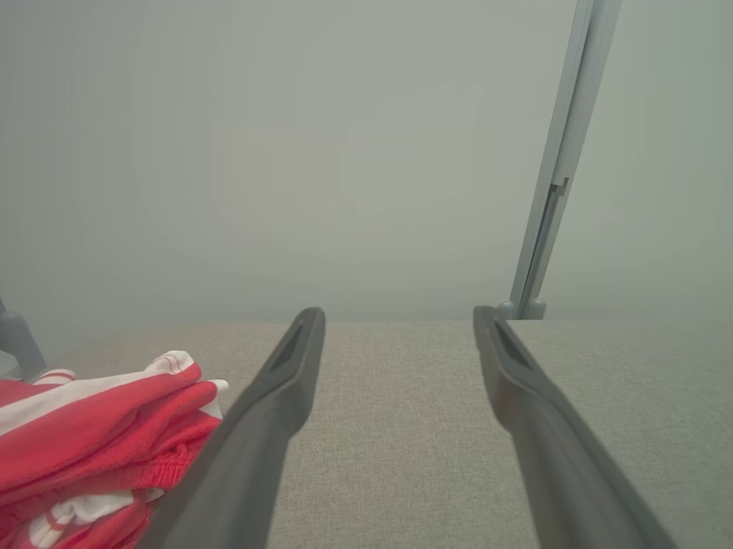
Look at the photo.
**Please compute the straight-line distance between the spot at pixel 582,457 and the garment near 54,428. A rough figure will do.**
10 in.

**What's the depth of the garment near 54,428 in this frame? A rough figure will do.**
8 in.

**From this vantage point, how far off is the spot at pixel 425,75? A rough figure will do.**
23 in.

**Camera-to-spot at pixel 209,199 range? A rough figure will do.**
26 in.

